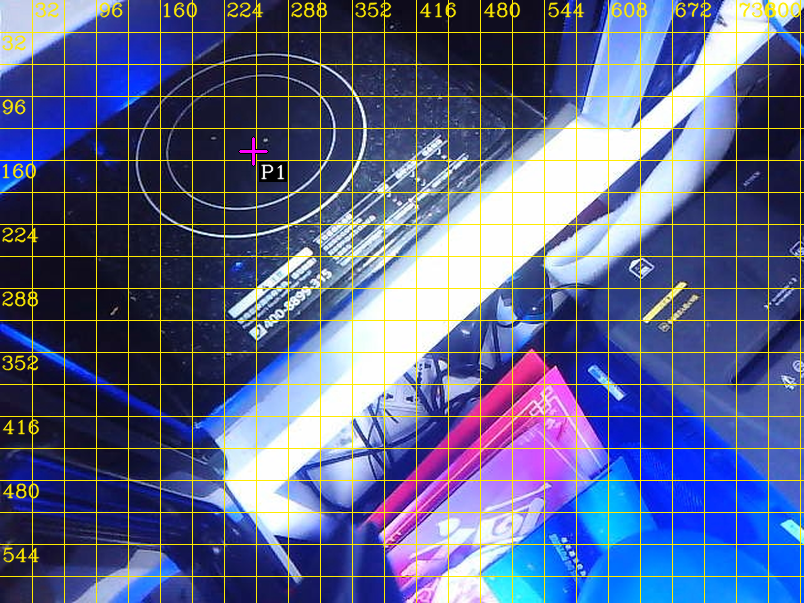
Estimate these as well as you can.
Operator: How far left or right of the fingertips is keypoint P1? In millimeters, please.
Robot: left: 103 mm
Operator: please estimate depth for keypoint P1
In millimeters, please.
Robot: roughly 391 mm
